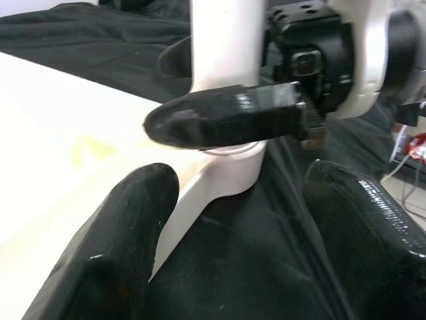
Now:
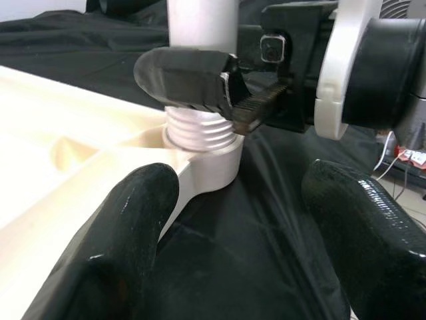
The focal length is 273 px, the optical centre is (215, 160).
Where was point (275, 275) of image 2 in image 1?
[291, 263]
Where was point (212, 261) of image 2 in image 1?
[229, 248]
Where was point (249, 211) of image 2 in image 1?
[265, 200]
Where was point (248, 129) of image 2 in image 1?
moved
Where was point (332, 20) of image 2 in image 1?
moved
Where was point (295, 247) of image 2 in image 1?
[311, 236]
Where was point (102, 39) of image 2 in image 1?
[116, 31]
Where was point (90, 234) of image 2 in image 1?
on the gripper
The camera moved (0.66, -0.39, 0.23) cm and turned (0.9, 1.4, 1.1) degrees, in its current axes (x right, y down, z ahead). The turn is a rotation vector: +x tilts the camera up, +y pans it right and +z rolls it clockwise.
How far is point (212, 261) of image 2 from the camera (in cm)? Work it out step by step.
Match in image 1: (229, 248)
Lens distortion: small
With the camera's turn undone = (229, 248) rotated by (-0.9, -1.4, -1.1) degrees = (224, 252)
Shift in x = 224 - 212 = 12 px
Pixels from centre = 224 - 215 = 9 px
Depth = (focal length * move right - pixels from centre * move ahead) / shift = (273 * 0.66 - 9 * 0.23) / 12 = (180.18 - 2.07) / 12 = 178.11 / 12 = 14.8 cm
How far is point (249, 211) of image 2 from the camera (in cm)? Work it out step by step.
Match in image 1: (265, 200)
Lens distortion: small
With the camera's turn undone = (265, 200) rotated by (-0.9, -1.4, -1.1) degrees = (259, 203)
Shift in x = 259 - 249 = 10 px
Pixels from centre = 259 - 215 = 44 px
Depth = (focal length * move right - pixels from centre * move ahead) / shift = (273 * 0.66 - 44 * 0.23) / 10 = (180.18 - 10.12) / 10 = 170.06 / 10 = 17.0 cm
